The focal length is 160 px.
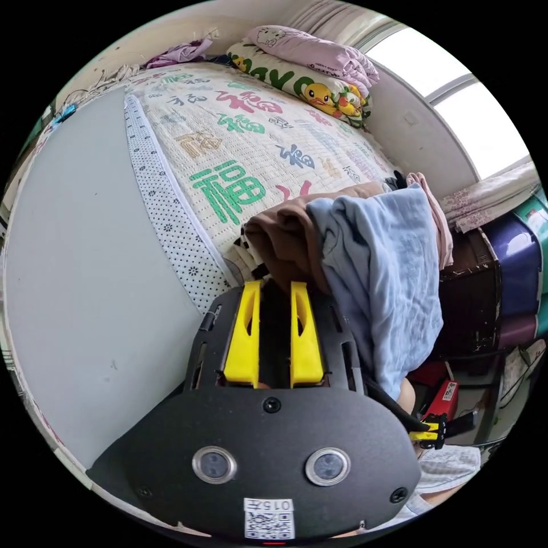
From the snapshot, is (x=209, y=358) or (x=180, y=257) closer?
(x=209, y=358)

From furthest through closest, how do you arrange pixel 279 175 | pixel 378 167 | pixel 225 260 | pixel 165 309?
pixel 378 167 > pixel 279 175 > pixel 225 260 > pixel 165 309

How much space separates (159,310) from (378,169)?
800 millimetres

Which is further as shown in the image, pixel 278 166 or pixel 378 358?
pixel 278 166

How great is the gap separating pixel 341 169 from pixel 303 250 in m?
0.353

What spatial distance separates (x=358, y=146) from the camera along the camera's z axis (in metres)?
0.491

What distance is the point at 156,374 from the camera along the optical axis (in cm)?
10.5

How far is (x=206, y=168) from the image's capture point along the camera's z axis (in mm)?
195

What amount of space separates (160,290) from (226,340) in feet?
0.338

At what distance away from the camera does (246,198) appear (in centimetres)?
21.0

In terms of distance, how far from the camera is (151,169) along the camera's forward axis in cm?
15.3

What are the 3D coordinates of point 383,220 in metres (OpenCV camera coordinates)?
(0.116, -0.063, 0.145)

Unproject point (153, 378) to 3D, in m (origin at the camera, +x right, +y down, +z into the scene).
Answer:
(-0.111, 0.090, 0.102)

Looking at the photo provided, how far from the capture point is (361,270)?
0.115m

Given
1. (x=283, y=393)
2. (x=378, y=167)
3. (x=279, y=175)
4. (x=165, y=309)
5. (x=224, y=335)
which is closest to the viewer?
(x=283, y=393)

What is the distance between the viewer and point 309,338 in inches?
3.00

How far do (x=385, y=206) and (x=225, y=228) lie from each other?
196mm

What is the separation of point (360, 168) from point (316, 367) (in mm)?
572

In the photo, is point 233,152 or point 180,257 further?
point 233,152

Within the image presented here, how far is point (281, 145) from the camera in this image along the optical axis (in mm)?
264

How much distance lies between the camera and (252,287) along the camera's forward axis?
0.364 feet

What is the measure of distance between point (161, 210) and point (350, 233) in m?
0.204

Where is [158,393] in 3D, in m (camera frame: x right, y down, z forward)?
(-0.107, 0.103, 0.098)
